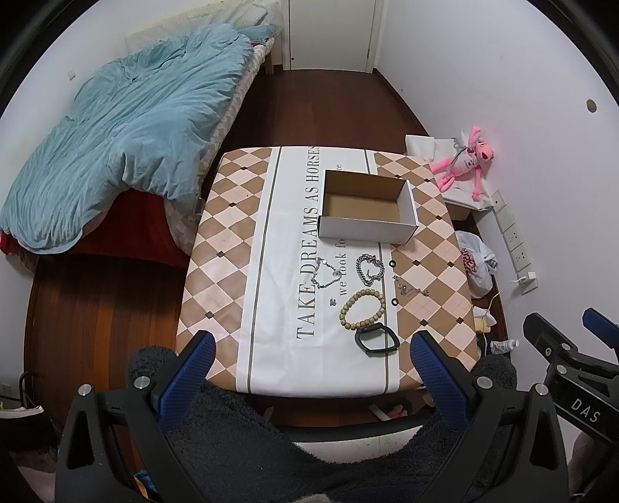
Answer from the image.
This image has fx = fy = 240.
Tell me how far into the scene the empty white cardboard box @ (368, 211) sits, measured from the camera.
0.481 m

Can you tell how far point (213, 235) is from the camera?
0.452 m

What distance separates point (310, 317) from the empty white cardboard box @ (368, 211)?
0.251 m

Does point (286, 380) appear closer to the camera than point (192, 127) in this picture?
yep

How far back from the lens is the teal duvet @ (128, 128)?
0.383 m

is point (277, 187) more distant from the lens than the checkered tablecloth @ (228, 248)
yep

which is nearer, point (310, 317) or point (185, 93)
point (310, 317)

